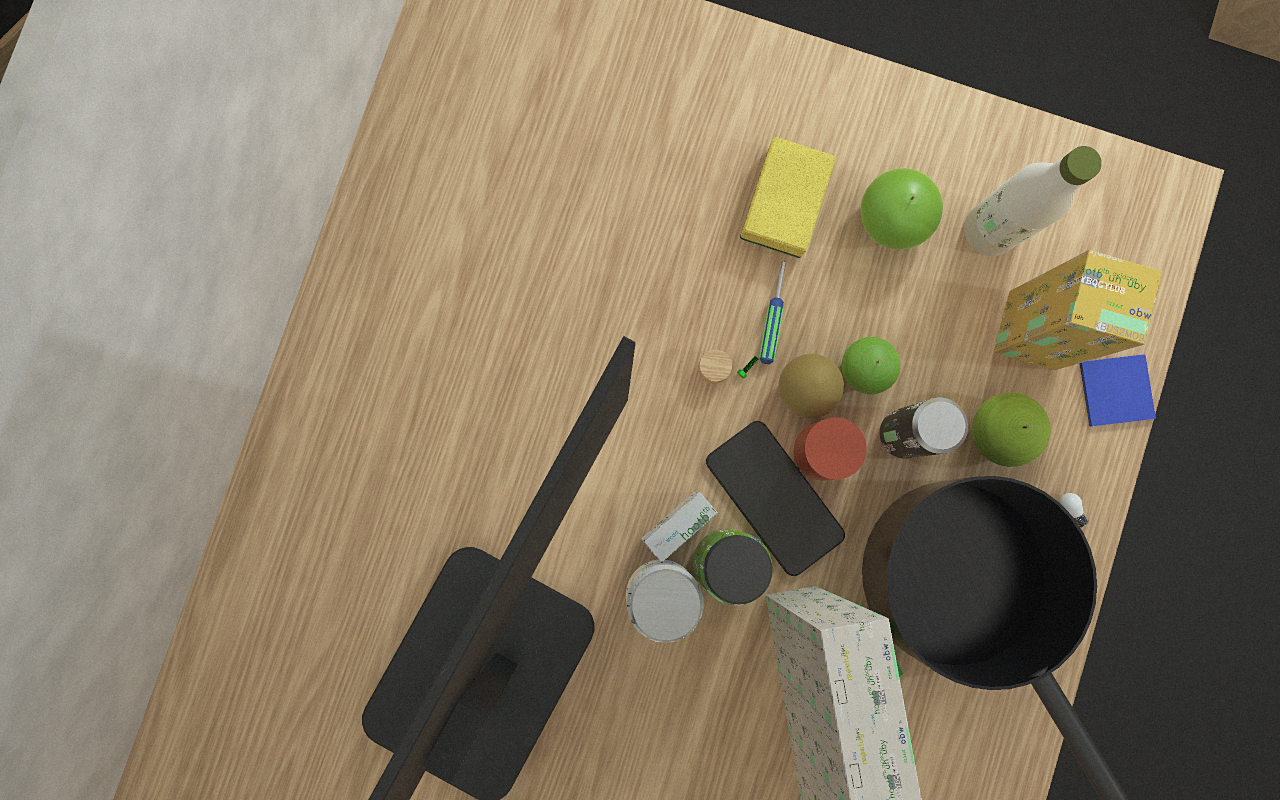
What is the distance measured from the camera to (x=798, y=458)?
1112mm

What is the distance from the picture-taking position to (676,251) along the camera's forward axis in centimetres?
115.2

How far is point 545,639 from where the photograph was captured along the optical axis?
1.102 meters

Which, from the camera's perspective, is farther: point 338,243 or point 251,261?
point 338,243

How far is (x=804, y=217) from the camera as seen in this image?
1121mm

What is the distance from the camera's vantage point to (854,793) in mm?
811

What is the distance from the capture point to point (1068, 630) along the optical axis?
40.90 inches

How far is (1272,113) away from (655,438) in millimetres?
1629

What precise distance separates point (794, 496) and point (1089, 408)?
1.079ft

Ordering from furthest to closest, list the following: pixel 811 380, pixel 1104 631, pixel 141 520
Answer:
pixel 1104 631, pixel 811 380, pixel 141 520

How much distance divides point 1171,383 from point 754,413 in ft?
4.058

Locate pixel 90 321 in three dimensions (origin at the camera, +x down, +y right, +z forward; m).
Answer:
(-0.055, -0.384, 0.751)

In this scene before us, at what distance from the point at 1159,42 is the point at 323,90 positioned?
1.716 meters

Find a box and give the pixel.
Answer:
(679, 526)

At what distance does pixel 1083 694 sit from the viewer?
1957mm

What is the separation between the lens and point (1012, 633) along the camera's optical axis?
44.07 inches

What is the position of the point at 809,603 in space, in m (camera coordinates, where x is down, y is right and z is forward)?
(0.188, 0.156, 0.991)

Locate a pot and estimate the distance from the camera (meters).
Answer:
(989, 592), 1.123 meters

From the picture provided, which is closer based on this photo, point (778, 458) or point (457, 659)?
point (457, 659)
